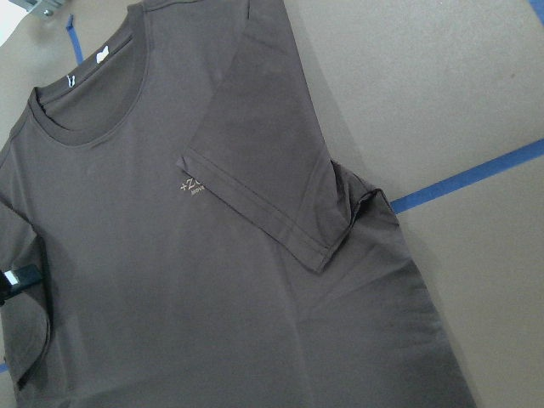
the spot at (116, 41) depth from viewpoint:
42.8 centimeters
the spot at (25, 164) depth from viewpoint:
48.3 centimeters
the spot at (443, 61) depth from viewpoint:
28.5 centimeters
the spot at (348, 189) depth from viewpoint:
29.7 centimeters
the spot at (265, 40) depth from viewpoint:
34.7 centimeters
